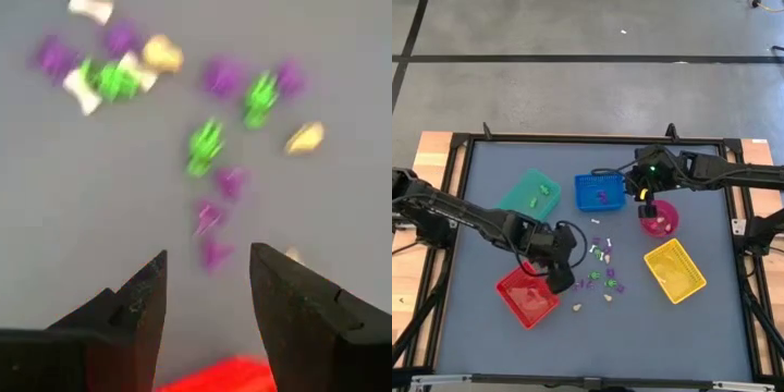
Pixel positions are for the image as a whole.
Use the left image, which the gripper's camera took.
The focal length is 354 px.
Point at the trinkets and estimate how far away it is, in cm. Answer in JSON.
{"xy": [204, 146], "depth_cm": 21.9}
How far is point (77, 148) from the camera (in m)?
0.21
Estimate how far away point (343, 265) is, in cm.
25.0
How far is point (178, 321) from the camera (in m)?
0.22
